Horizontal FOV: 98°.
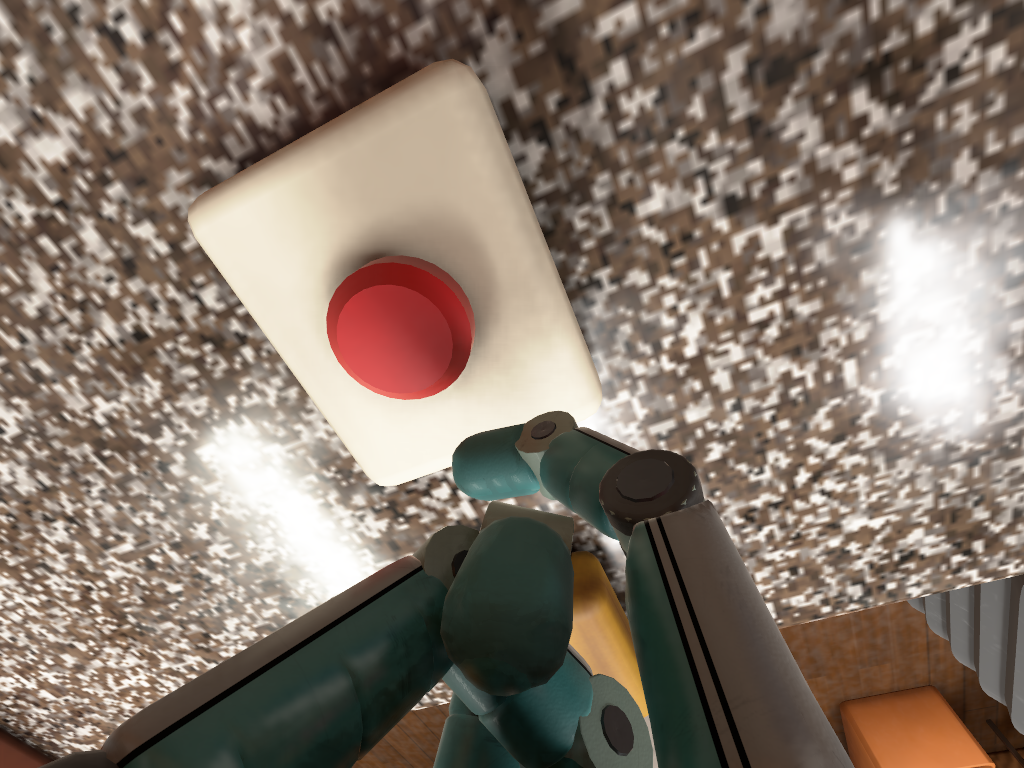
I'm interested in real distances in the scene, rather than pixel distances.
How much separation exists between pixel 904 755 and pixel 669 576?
2.495 metres

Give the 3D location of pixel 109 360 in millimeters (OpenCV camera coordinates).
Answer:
(-168, -10, 188)

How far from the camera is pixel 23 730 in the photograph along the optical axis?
328mm

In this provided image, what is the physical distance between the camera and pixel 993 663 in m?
0.562

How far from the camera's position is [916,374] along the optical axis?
17.9 cm

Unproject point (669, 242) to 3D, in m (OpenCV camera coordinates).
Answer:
(0.056, -0.050, 0.159)

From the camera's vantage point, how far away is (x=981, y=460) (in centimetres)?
19.6

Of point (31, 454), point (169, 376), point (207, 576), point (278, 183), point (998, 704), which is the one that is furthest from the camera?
point (998, 704)

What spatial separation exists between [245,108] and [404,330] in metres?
0.093

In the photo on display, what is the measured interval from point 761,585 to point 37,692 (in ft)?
1.540

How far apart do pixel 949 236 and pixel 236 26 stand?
9.52 inches

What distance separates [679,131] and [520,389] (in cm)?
9.8

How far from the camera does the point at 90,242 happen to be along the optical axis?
16.6 cm

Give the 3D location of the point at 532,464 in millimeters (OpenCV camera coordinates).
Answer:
(5, 19, 107)

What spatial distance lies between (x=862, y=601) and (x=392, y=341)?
27.7 centimetres

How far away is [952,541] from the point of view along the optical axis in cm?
21.7

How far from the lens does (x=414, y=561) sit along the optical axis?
0.235 feet

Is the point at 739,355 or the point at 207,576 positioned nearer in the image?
the point at 739,355

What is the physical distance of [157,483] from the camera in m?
0.217

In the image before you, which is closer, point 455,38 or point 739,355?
point 455,38

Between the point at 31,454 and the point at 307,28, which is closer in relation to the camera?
the point at 307,28

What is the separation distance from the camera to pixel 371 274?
12.5cm

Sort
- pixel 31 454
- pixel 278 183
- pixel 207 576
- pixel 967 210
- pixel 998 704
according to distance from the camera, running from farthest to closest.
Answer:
pixel 998 704 → pixel 207 576 → pixel 31 454 → pixel 967 210 → pixel 278 183
